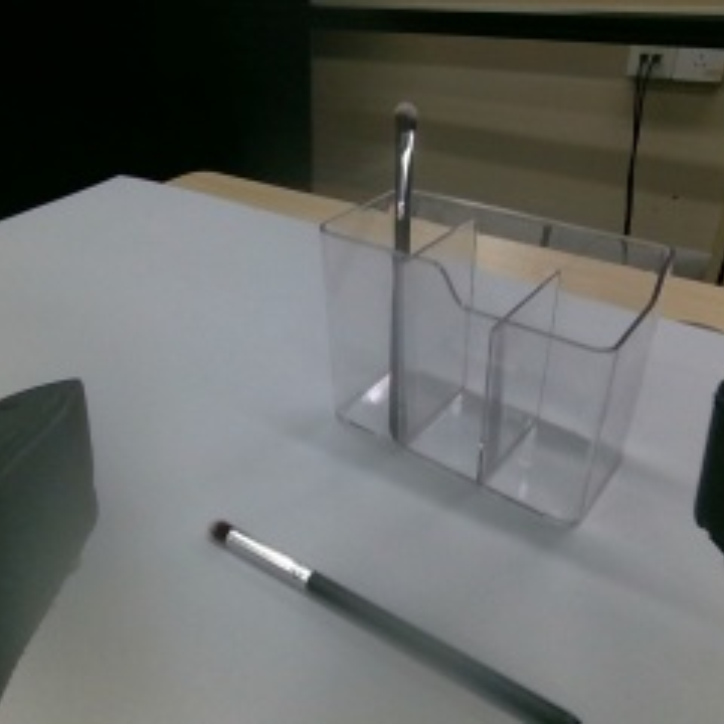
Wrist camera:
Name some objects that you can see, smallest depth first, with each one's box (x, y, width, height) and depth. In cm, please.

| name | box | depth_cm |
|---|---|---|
| clear plastic organizer | [320, 193, 353, 332] | 23.8 |
| makeup brush | [389, 103, 27, 337] | 30.0 |

